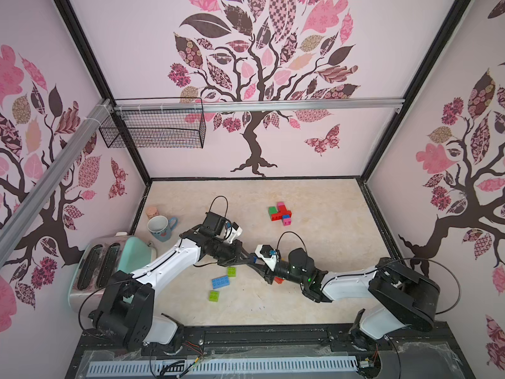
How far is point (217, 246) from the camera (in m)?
0.712
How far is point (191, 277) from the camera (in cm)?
89.8
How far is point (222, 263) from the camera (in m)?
0.756
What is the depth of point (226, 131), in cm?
106.3
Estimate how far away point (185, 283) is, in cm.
89.1
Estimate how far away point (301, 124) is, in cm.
105.3
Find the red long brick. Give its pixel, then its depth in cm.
(275, 217), 106.1 cm
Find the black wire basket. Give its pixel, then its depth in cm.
(146, 119), 94.0 cm
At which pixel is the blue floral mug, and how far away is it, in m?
(159, 227), 0.979 m
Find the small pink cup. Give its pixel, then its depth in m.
(151, 212), 0.956 m
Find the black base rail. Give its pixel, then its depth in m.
(255, 343), 0.762 m
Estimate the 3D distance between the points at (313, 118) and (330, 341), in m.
0.878
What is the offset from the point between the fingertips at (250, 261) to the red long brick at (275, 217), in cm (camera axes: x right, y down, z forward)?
11.8, -13.6, 26.0
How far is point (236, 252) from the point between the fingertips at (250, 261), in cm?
10.7
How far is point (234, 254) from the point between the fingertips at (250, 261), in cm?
10.7
